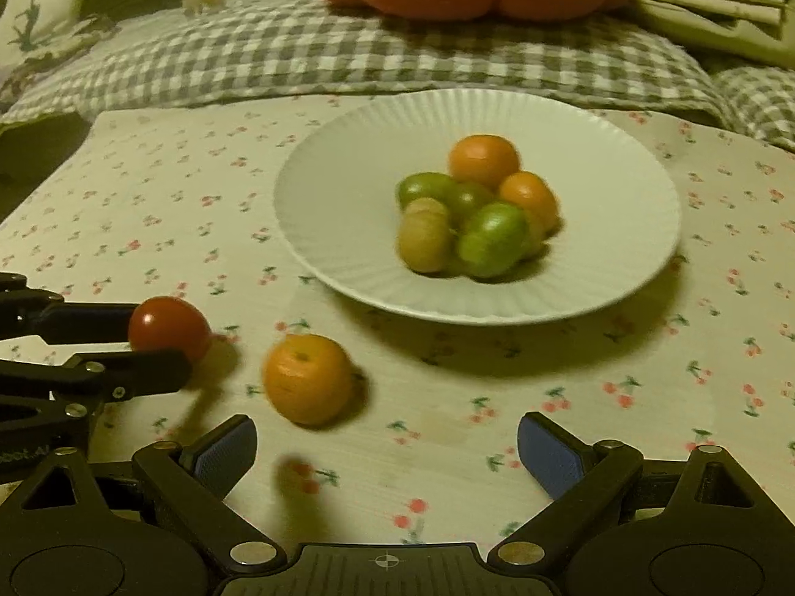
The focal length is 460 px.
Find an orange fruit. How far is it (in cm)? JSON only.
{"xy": [307, 374], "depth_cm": 16.8}
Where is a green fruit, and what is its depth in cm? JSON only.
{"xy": [495, 239], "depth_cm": 17.7}
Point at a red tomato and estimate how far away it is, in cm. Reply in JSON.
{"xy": [165, 321], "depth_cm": 17.9}
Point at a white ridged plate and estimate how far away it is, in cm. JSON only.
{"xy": [338, 217], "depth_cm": 22.8}
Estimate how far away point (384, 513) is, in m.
0.15
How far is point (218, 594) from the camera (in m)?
0.05
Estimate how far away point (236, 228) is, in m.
0.27
